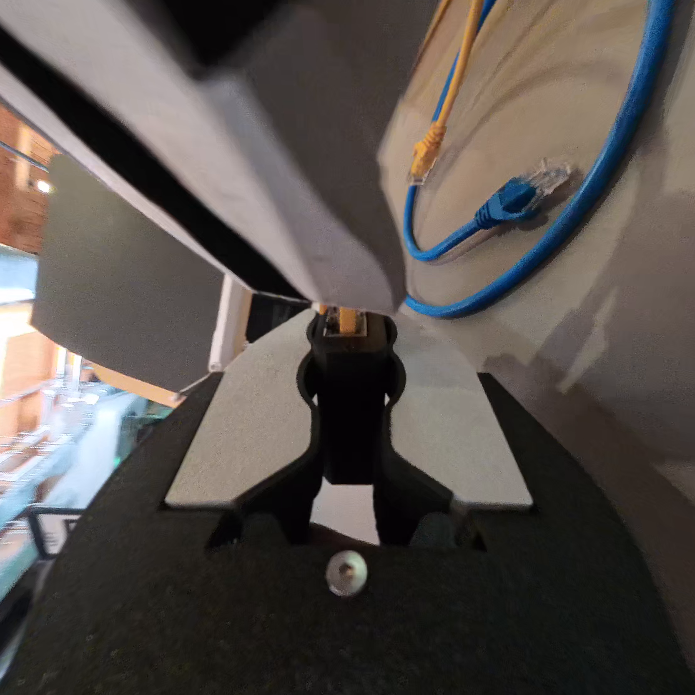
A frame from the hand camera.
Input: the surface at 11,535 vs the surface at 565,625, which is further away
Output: the surface at 11,535
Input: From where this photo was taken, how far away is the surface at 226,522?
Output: around 6.2 cm
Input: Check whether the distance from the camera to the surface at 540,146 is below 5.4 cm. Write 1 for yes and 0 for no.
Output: 0
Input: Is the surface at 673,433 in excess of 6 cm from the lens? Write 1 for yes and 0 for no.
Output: 1
